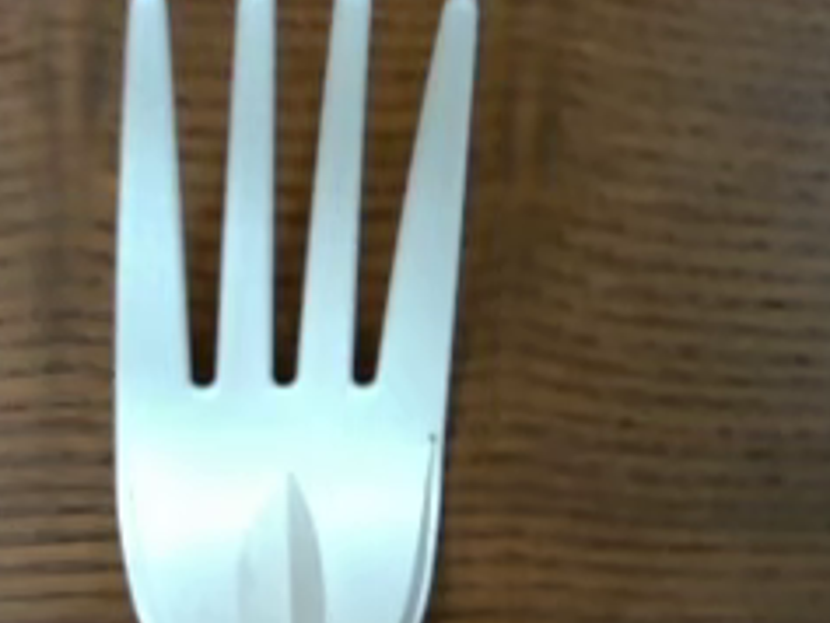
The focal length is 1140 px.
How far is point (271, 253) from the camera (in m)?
0.092
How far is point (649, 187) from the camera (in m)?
0.095
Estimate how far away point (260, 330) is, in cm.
9.3
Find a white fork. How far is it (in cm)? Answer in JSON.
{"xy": [274, 477], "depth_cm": 9.4}
